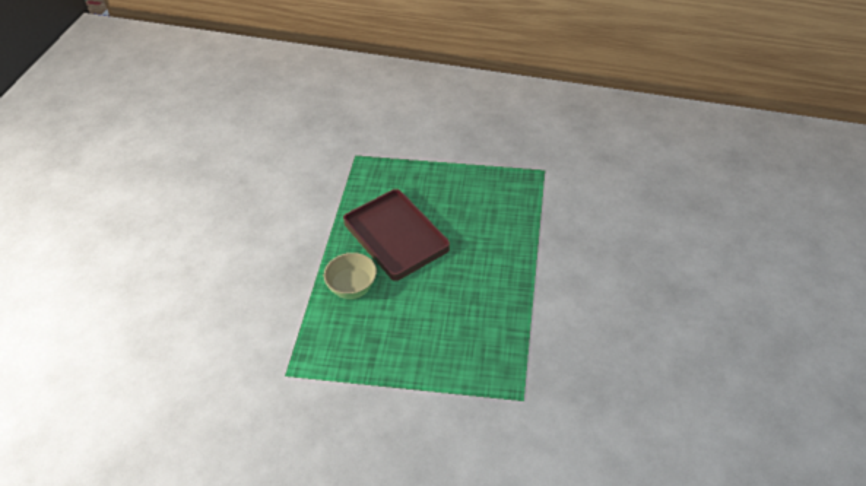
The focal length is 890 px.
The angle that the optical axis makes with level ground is 49°.
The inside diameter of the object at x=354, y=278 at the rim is 5.7 centimeters.
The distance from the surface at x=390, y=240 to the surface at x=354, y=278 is 7.1 centimeters.
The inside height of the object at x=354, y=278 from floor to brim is 1.8 centimeters.
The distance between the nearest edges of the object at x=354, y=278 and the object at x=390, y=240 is 1.3 centimeters.
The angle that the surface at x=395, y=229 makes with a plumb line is 90°.
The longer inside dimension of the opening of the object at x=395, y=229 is 11.6 centimeters.
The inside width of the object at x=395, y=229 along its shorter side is 7.9 centimeters.
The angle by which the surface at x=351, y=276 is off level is 1°.
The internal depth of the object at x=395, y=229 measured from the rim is 1.0 centimeters.
